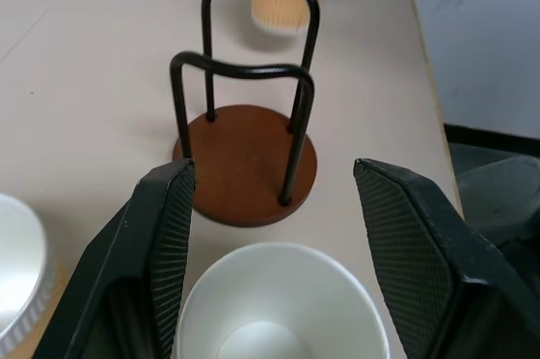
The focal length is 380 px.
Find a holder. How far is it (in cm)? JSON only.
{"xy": [244, 142], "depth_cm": 27.8}
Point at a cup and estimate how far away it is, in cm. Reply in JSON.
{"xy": [276, 306], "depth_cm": 19.4}
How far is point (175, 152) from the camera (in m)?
0.275
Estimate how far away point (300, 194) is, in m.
0.252
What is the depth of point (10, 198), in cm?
16.2
